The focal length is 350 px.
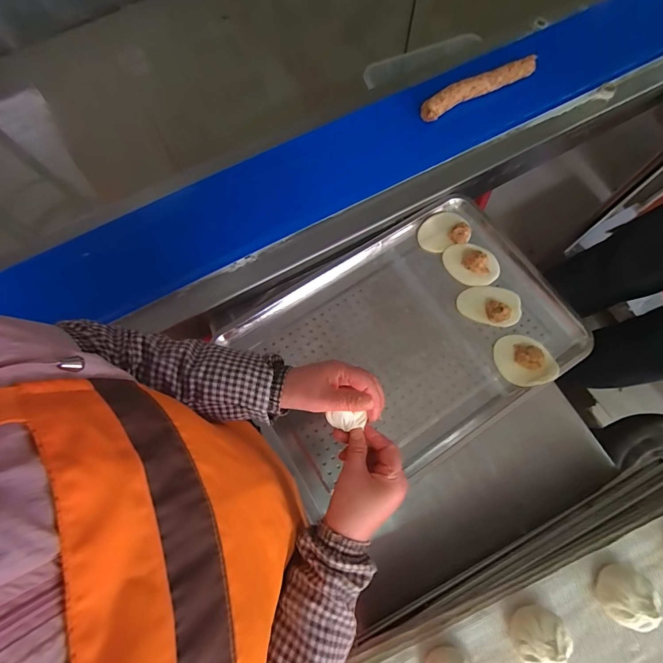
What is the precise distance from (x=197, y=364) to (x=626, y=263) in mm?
985

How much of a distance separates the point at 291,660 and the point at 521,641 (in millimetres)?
239

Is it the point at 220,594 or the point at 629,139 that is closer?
the point at 220,594

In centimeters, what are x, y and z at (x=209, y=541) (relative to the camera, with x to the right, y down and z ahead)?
(-7.8, 13.5, 22.5)

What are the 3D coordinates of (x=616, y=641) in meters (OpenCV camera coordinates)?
(0.310, 0.337, 0.381)

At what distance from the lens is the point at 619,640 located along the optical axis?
382 millimetres

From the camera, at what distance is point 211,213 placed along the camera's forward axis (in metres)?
0.721

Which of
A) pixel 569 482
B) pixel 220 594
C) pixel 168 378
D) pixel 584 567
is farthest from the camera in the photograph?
pixel 569 482

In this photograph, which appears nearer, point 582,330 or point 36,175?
point 582,330

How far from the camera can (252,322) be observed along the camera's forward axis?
0.635 metres

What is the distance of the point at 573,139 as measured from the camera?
2.611ft

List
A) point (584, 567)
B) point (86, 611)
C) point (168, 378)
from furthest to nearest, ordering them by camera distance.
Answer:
point (584, 567), point (168, 378), point (86, 611)

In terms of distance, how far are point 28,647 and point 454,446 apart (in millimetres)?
540

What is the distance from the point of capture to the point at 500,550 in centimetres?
52.8

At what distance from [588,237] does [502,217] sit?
16.88 inches

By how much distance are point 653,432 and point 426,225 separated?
2.070 ft

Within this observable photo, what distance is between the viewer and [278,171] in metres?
0.721

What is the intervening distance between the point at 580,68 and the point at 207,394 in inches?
40.16

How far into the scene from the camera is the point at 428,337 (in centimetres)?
63.9

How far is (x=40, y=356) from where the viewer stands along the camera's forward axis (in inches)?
8.37

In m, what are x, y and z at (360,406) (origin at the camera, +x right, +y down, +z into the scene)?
(0.029, 0.075, 0.351)

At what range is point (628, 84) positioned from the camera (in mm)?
781

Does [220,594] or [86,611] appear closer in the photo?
[86,611]
